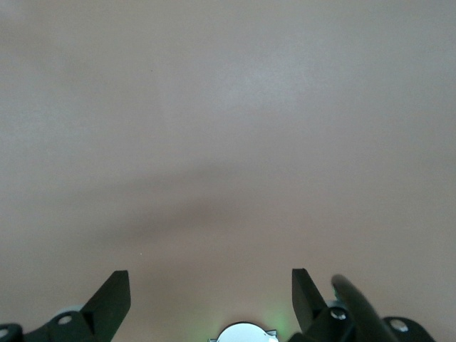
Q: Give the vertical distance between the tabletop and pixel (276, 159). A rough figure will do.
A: It's 0 inches up.
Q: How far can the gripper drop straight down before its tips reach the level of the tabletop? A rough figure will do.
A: The drop is 20 inches.
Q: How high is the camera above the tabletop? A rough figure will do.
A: The camera is at 26 inches.
